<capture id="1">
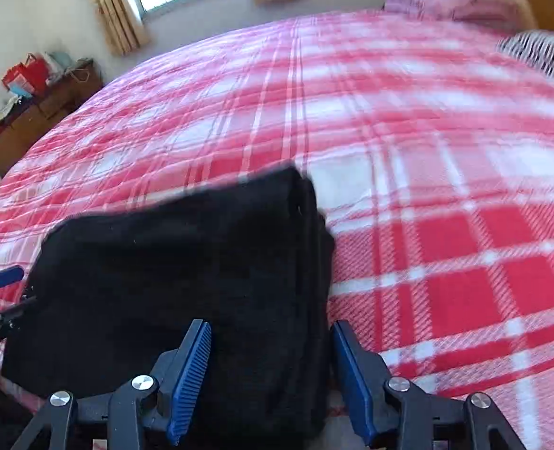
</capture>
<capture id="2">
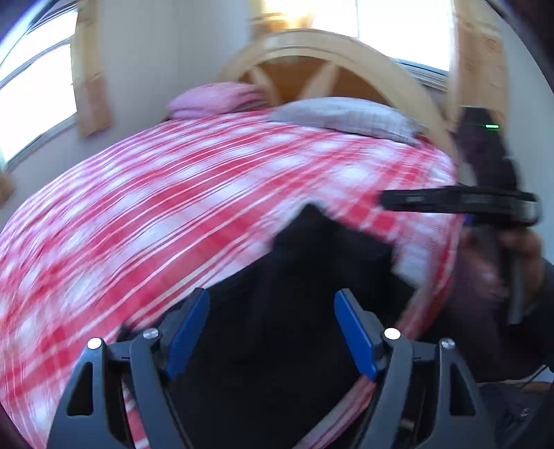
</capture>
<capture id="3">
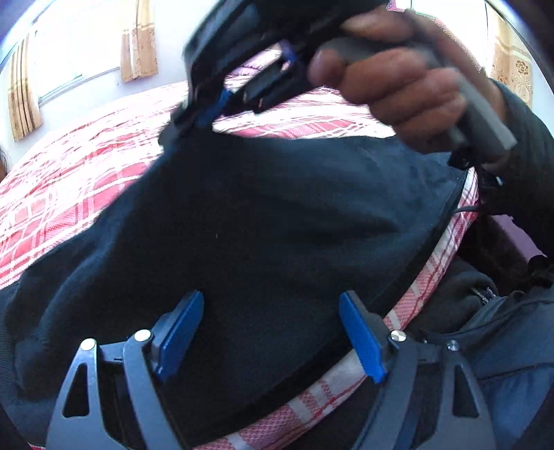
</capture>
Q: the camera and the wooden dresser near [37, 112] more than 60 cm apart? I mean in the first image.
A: Yes
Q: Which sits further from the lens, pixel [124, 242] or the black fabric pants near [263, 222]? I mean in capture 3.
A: The black fabric pants near [263, 222], by depth.
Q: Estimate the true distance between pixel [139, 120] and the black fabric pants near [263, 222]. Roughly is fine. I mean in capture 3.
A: approx 45 cm
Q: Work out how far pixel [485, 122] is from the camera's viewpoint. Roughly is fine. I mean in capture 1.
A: 22 cm.
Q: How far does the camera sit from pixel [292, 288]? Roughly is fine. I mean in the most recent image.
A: 12 cm from the camera.
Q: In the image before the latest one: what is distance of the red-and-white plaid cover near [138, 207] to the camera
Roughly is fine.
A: Somewhere near 37 cm.
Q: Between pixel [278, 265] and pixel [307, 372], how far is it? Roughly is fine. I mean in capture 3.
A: Roughly 7 cm.
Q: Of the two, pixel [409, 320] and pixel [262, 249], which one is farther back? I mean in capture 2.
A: I think pixel [262, 249].
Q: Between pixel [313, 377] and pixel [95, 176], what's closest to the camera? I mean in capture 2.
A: That would be pixel [313, 377].
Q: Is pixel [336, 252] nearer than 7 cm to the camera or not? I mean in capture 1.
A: No
